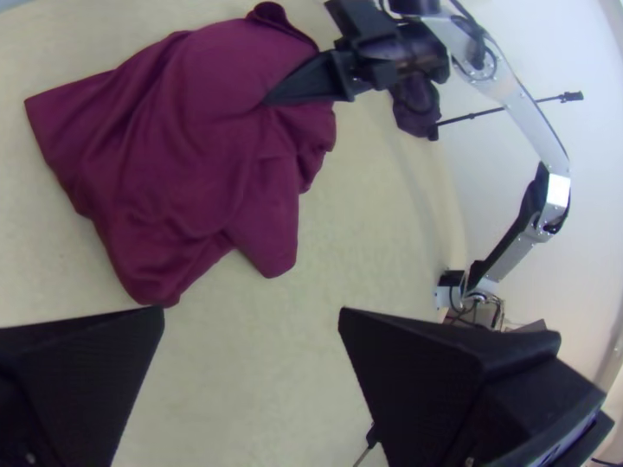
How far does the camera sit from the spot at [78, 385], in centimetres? I'd estimate 4.4 centimetres.
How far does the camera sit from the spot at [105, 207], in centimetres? I'd estimate 17.4 centimetres.
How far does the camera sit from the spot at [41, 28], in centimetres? I'd estimate 13.1 centimetres.
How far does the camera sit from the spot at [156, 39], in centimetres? I'd estimate 21.7 centimetres.
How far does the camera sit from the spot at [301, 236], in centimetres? I'd estimate 33.0 centimetres.
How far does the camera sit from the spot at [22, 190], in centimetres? I'd estimate 13.6 centimetres.
